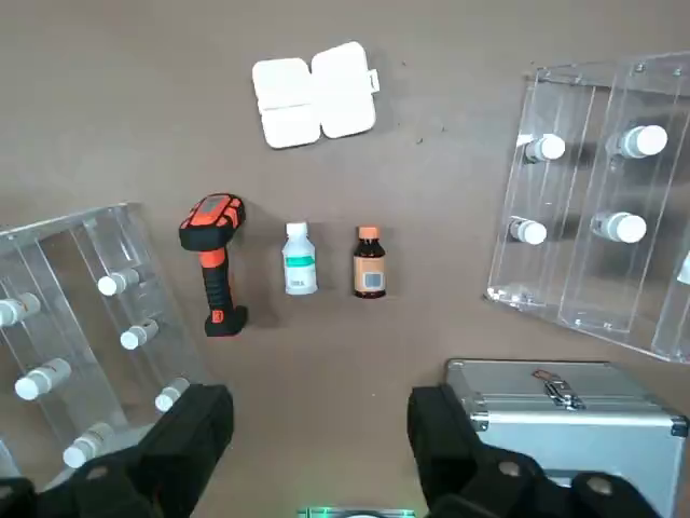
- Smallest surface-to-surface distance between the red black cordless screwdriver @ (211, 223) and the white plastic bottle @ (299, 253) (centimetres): 6
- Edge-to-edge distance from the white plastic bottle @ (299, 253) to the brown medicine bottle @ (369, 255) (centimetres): 5
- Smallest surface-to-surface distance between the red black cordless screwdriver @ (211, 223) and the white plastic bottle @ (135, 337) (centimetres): 11
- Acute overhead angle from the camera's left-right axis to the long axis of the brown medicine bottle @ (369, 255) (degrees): 89
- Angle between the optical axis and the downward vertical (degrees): 12
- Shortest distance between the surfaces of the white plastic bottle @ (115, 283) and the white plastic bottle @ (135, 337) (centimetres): 5
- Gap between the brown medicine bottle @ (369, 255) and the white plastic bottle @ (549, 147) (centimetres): 22
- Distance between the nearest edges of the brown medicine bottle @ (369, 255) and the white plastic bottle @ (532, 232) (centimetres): 18
